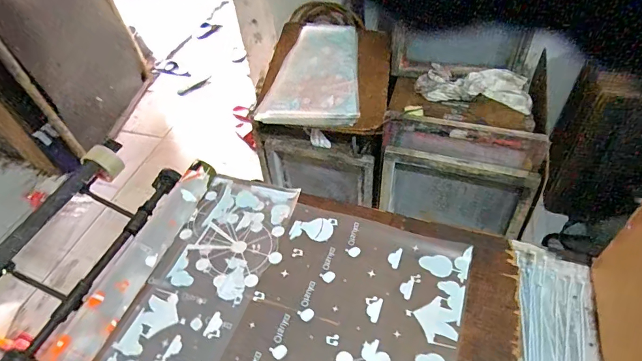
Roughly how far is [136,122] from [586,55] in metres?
2.391

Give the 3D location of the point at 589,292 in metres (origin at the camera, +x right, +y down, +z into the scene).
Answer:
(0.496, 0.207, 0.720)

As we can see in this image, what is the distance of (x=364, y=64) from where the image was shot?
155.7 centimetres

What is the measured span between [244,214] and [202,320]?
0.828 ft

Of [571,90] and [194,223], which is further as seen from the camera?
[571,90]

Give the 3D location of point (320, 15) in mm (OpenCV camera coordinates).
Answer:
(-1, -703, 1658)

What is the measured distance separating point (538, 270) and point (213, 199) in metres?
0.714

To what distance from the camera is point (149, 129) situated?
239.8 cm

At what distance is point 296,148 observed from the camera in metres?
1.464

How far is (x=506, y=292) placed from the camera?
71.6 centimetres

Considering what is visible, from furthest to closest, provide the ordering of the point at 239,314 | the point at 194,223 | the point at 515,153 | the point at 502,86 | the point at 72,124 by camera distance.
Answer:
the point at 72,124, the point at 502,86, the point at 515,153, the point at 194,223, the point at 239,314

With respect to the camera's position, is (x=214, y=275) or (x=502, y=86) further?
(x=502, y=86)

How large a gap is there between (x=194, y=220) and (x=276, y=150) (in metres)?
0.637

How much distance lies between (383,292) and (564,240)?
1.274m

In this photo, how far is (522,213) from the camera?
4.105 ft

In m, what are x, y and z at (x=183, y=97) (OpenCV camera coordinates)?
(-0.895, -0.539, 2.528)

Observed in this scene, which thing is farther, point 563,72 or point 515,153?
point 563,72

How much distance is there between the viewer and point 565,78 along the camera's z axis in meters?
1.682

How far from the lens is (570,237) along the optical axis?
1617mm

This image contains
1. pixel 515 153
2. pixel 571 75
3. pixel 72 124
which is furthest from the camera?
pixel 72 124

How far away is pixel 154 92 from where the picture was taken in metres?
2.647

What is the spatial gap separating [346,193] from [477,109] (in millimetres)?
567

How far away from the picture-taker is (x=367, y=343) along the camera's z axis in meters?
0.684
